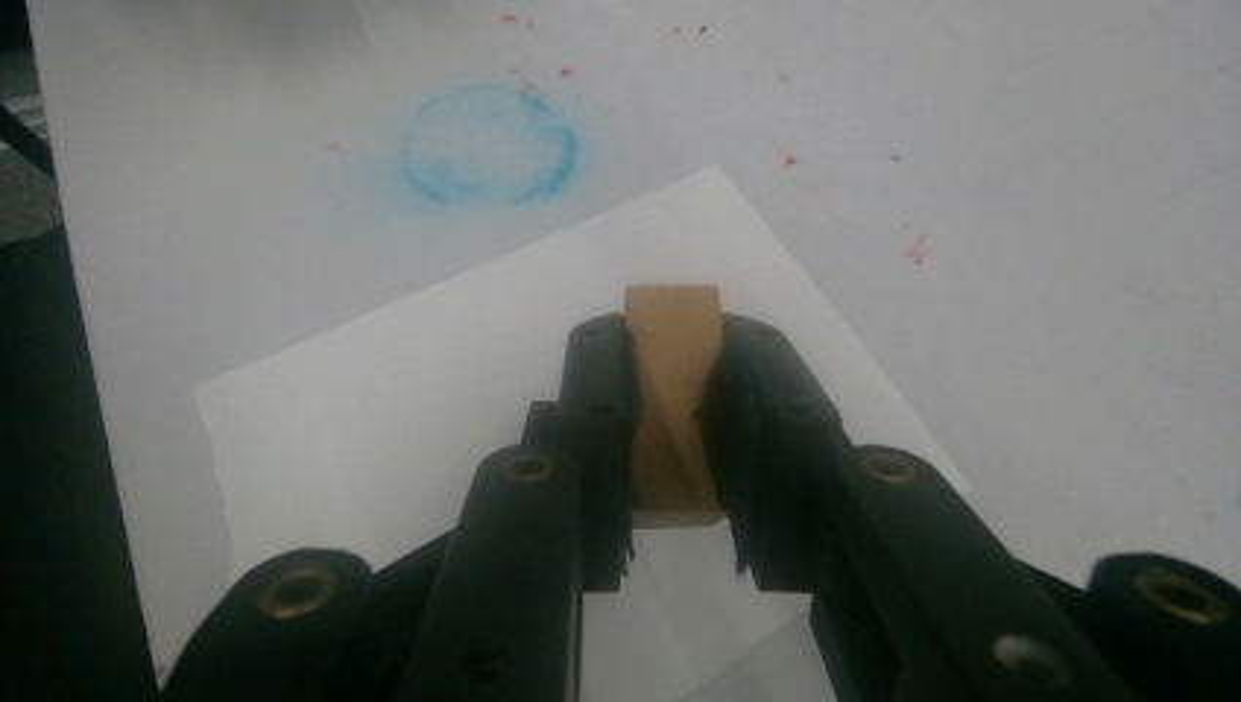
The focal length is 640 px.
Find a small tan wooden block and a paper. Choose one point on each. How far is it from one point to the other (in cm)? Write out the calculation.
Small tan wooden block: at (674, 323), depth ~ 10.3 cm
Paper: at (358, 422), depth ~ 14.0 cm
Offset across the image ~ 6.9 cm
Depth offset = 14.0 - 10.3 = 3.7 cm
Total distance = sqrt(offset across the image**2 + depth offset**2) = sqrt(6.9**2 + 3.7**2) = 7.8 cm
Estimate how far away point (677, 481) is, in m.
0.095
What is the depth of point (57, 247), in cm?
15.9
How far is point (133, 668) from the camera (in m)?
0.119
